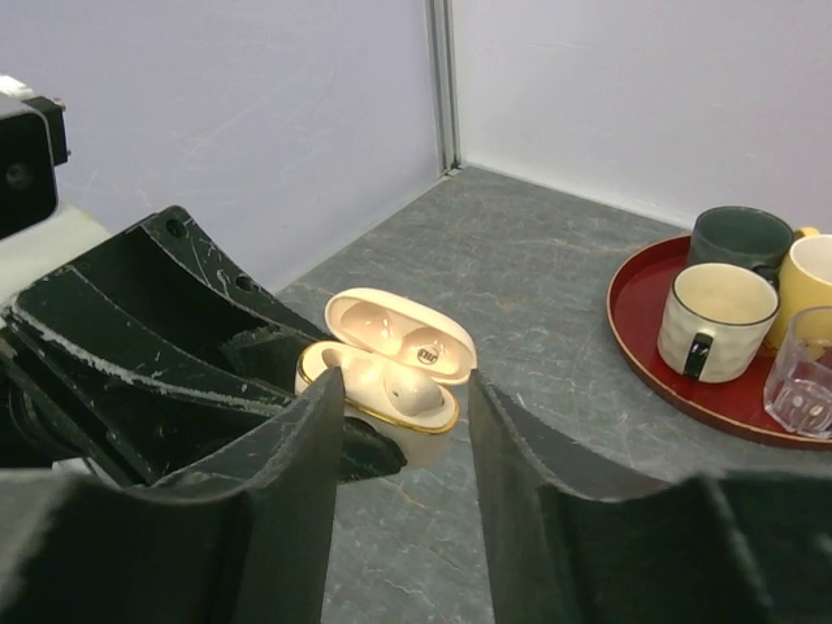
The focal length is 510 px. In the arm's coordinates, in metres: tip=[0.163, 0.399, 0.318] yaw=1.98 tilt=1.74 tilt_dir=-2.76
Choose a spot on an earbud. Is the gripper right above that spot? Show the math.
Earbud: pixel (414, 393)
Where the gripper would land: (411, 405)
Error right in the picture ≈ 0.002 m
Error up in the picture ≈ 0.004 m
Picture right, in the arm's axes = (cos(yaw), sin(yaw)) = (cos(1.98), sin(1.98)) = (-0.398, 0.917)
Picture up, in the arm's axes = (-sin(yaw), cos(yaw)) = (-0.917, -0.398)
Move = error right × picture right + error up × picture up = 0.002 × (-0.398, 0.917) + 0.004 × (-0.917, -0.398) = (-0.004, 0.000) m
New position = tip + move = (0.163, 0.399) + (-0.004, 0.000) = (0.159, 0.399) m
Distance to move = √((-0.004)² + 0.000²) = 0.004 m
Lined up (within 0.02 m)? 0.004 < 0.02, so yes
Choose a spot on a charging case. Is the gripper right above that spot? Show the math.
Charging case: pixel (385, 330)
Where the gripper would land: (411, 405)
Error right in the picture ≈ -0.007 m
Error up in the picture ≈ 0.026 m
Picture right, in the arm's axes = (cos(yaw), sin(yaw)) = (cos(1.98), sin(1.98)) = (-0.398, 0.917)
Picture up, in the arm's axes = (-sin(yaw), cos(yaw)) = (-0.917, -0.398)
Move = error right × picture right + error up × picture up = -0.007 × (-0.398, 0.917) + 0.026 × (-0.917, -0.398) = (-0.021, -0.017) m
New position = tip + move = (0.163, 0.399) + (-0.021, -0.017) = (0.142, 0.382) m
Distance to move = √((-0.021)² + (-0.017)²) = 0.027 m
Lined up (within 0.02 m)? 0.027 ≥ 0.02, so no
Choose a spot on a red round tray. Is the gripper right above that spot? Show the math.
Red round tray: pixel (729, 406)
Where the gripper would land: (411, 405)
Error right in the picture ≈ 0.264 m
Error up in the picture ≈ 0.199 m
Picture right, in the arm's axes = (cos(yaw), sin(yaw)) = (cos(1.98), sin(1.98)) = (-0.398, 0.917)
Picture up, in the arm's axes = (-sin(yaw), cos(yaw)) = (-0.917, -0.398)
Move = error right × picture right + error up × picture up = 0.264 × (-0.398, 0.917) + 0.199 × (-0.917, -0.398) = (-0.288, 0.163) m
New position = tip + move = (0.163, 0.399) + (-0.288, 0.163) = (-0.125, 0.562) m
Distance to move = √((-0.288)² + 0.163²) = 0.331 m
Lined up (within 0.02 m)? 0.331 ≥ 0.02, so no
